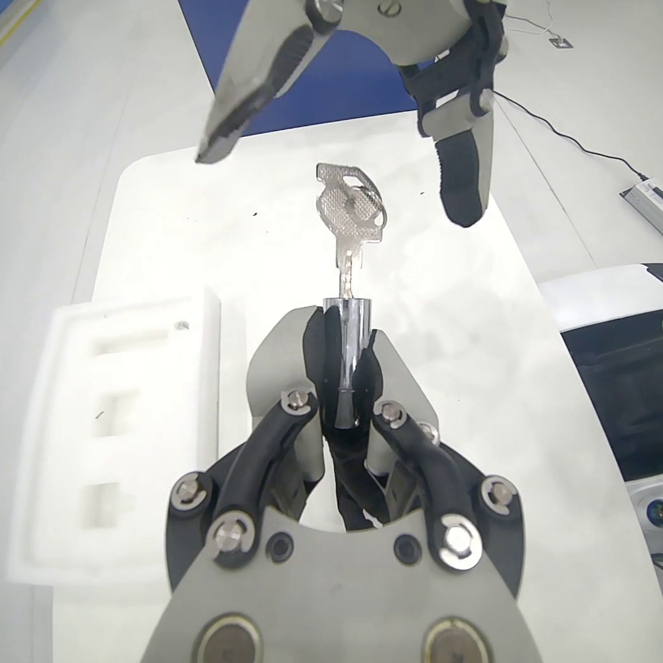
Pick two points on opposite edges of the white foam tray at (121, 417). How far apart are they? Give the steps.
Real span ≈ 28.9 cm
Edges: (102, 583), (138, 302)
Apparent span = √((138 − 102)² + (583 − 302)²) = 283 px
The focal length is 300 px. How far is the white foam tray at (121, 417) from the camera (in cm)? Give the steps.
Depth = focal length × real span / apparent span = 300 × 28.9 / 283 = 30.6 cm
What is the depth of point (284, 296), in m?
0.393
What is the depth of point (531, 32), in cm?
174.1
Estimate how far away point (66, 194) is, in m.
1.352
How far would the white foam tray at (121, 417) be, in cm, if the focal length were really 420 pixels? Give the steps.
Depth = focal length × real span / apparent span = 420 × 28.9 / 283 = 42.9 cm
